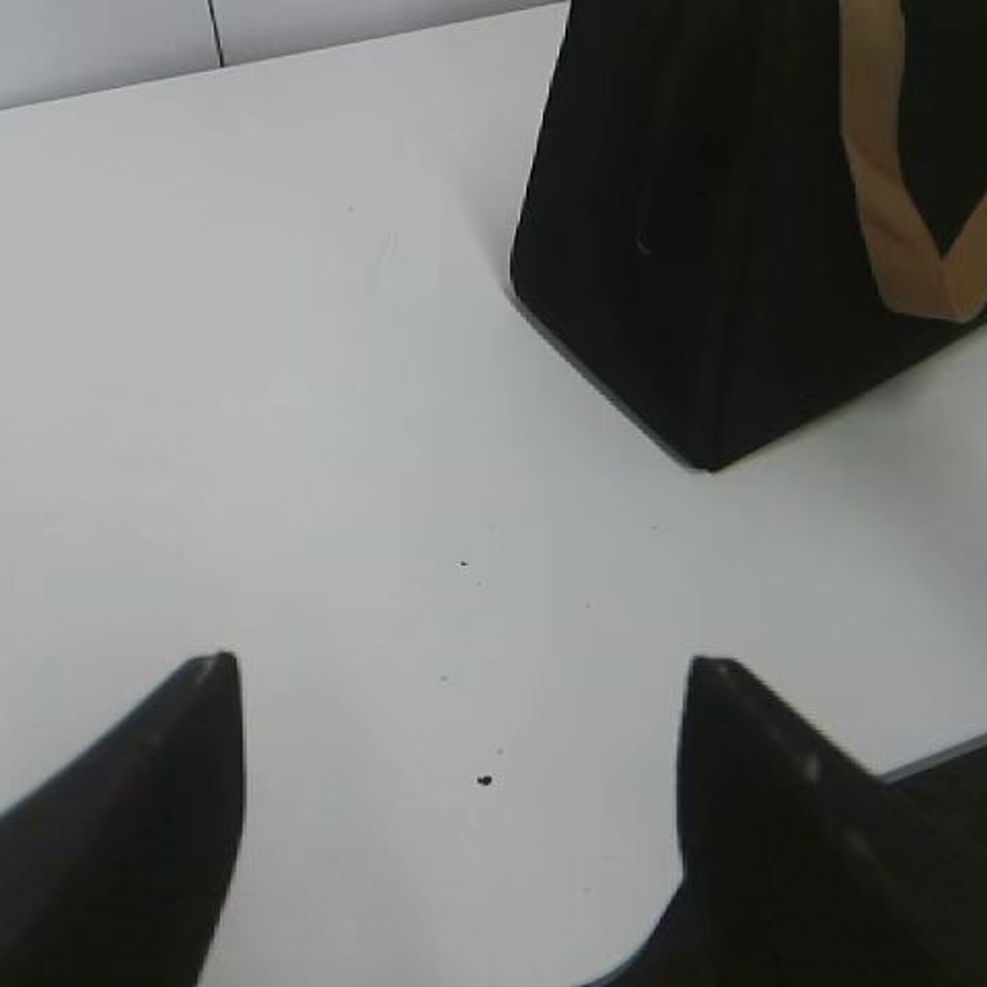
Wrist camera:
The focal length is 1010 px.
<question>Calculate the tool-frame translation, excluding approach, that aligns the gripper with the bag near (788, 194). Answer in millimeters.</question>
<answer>111 mm right, 39 mm up.</answer>
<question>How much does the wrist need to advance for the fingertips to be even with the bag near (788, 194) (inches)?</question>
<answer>9.7 in.</answer>
